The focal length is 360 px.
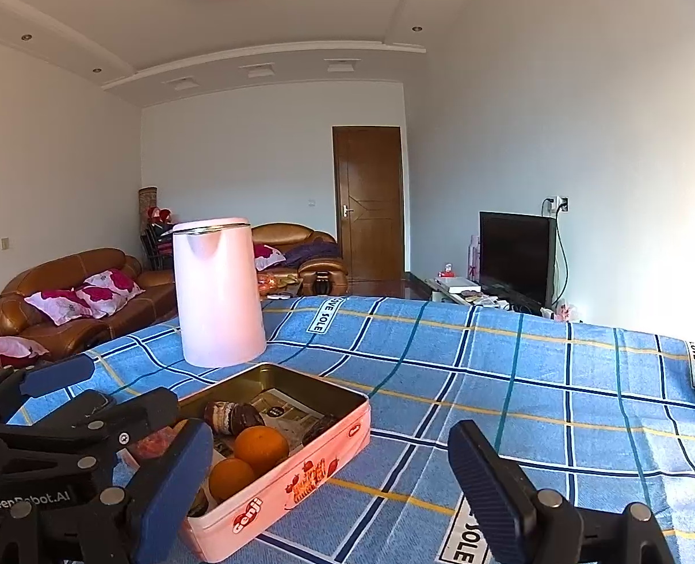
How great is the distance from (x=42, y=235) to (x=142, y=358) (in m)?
3.002

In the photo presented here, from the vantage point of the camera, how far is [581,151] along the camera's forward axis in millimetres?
1336

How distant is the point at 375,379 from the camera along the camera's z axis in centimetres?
43.8

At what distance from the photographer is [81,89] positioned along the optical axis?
8.453 ft

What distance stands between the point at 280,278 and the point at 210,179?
2.018m

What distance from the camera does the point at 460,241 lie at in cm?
299.4

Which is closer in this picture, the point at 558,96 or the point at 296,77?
the point at 558,96

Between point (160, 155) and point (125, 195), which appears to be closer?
point (125, 195)

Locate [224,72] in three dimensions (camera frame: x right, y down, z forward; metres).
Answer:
(-1.378, -2.516, 3.442)

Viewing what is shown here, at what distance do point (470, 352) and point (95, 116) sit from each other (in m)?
4.338

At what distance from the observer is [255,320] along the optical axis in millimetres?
525

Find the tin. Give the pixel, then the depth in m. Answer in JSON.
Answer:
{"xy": [302, 479], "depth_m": 0.235}

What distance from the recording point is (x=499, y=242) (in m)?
1.972

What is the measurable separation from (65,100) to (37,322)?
2380 millimetres

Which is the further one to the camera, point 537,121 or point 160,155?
point 160,155

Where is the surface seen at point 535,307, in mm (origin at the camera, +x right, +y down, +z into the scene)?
(937, 103, 1586)

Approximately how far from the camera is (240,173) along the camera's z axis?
165.26 inches

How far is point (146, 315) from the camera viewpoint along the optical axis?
2344 millimetres
